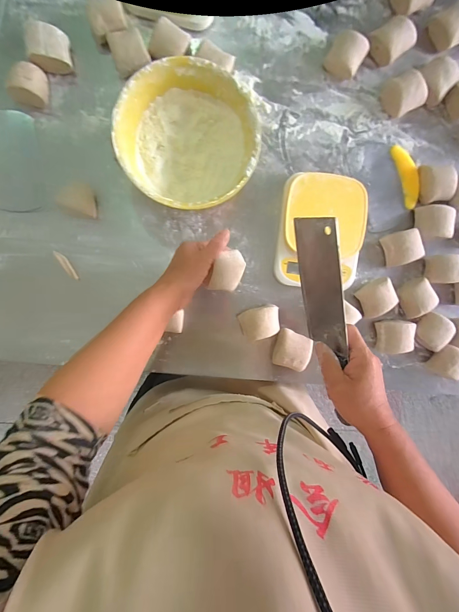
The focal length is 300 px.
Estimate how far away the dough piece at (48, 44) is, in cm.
47.2
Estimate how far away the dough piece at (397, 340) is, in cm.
56.5
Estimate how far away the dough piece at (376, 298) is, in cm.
55.1
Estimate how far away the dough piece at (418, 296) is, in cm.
55.9
